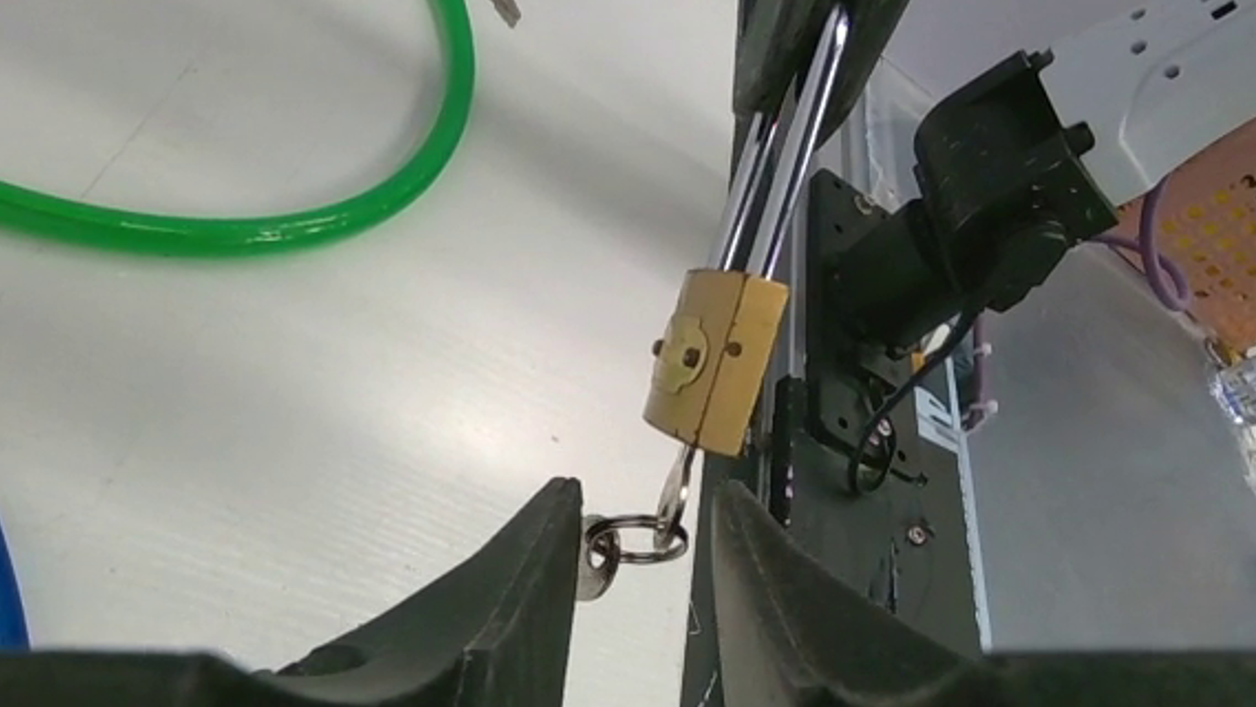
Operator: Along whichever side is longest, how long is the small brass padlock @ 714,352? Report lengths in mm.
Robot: 25
